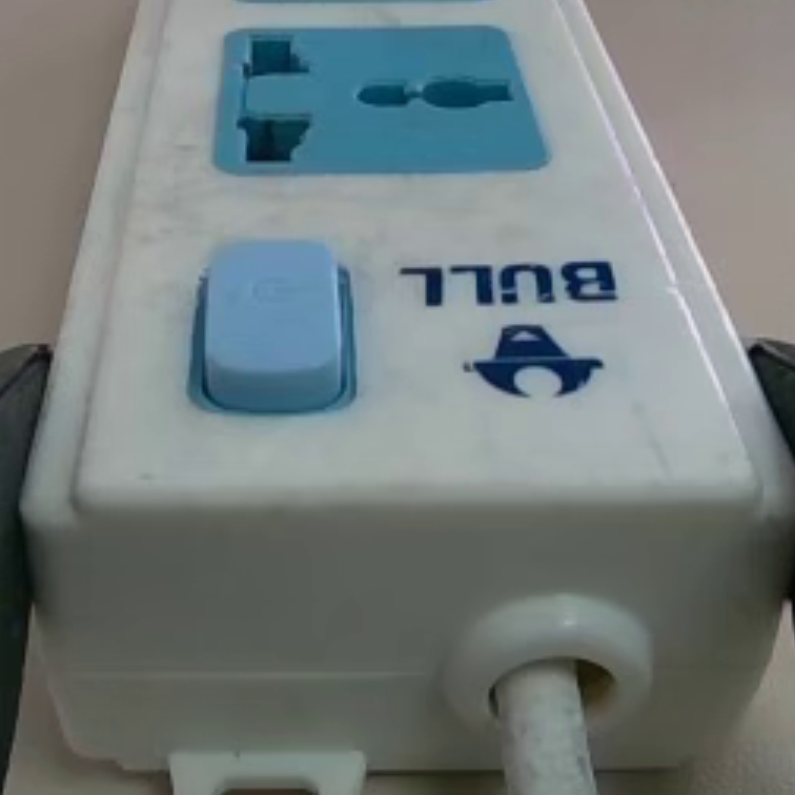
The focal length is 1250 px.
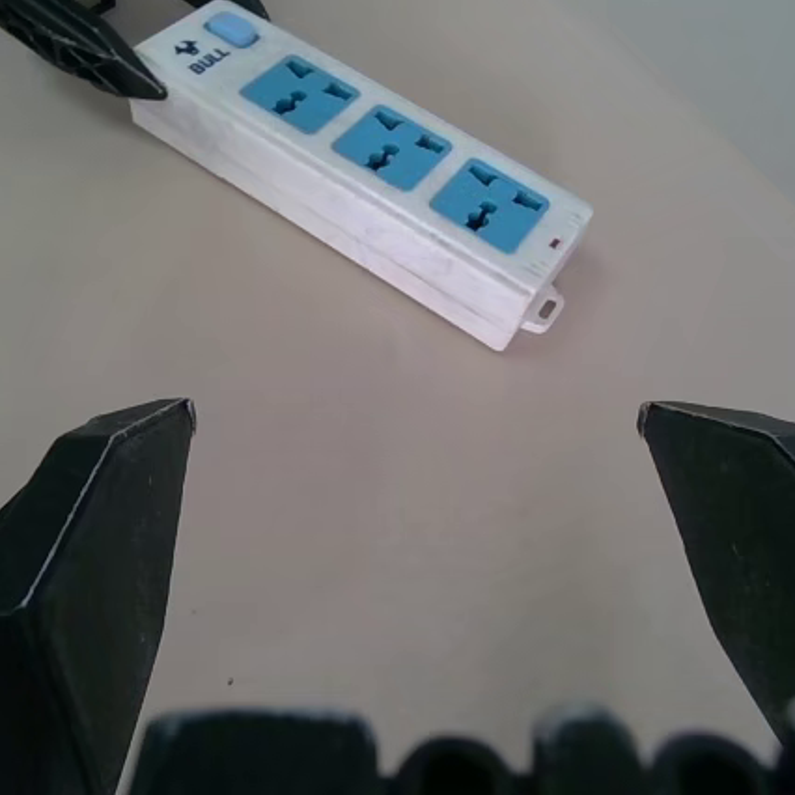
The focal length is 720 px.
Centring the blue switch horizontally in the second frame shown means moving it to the right.
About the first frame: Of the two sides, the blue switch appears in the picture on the left.
